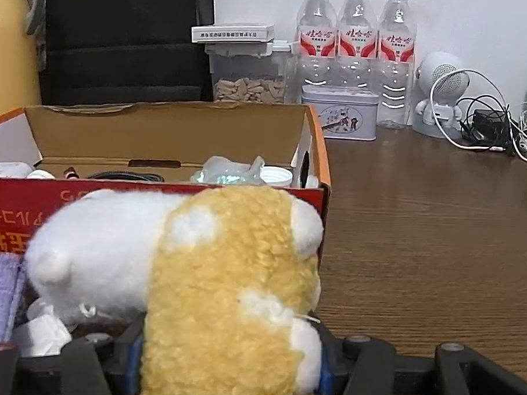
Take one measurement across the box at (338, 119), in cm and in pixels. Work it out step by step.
Physical size: about 6.9 cm
Opposite edges: (337, 138), (341, 87)
Apparent size = sqrt((341 - 337)^2 + (138 - 87)^2) = 51 px
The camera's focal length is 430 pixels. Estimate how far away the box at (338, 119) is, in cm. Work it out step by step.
Depth = focal length * physical size / apparent size = 430 * 6.9 / 51 = 58.2 cm
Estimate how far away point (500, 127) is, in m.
0.56
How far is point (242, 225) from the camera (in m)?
0.12
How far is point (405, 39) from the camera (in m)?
0.57
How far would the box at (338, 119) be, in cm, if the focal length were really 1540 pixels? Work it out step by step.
Depth = focal length * physical size / apparent size = 1540 * 6.9 / 51 = 208.4 cm
